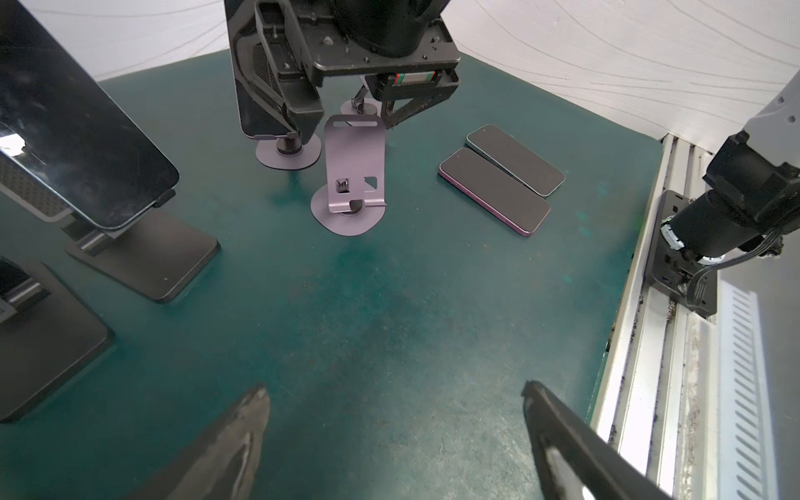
gripper needs to line up with the black stand at [76, 337]. which way should it move sideways, left or right?
a) right
b) left
b) left

Getting the phone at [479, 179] to the black stand at [76, 337] means moving it which way on screen, right or left?
a) left
b) right
a) left

With respect to the picture, does the black stand at [76, 337] head down or up to reach the phone?
a) up
b) down
a) up

Against the black stand at [76, 337], is the phone nearer to or farther from the camera? Choose closer or farther.
a) farther
b) closer
a) farther

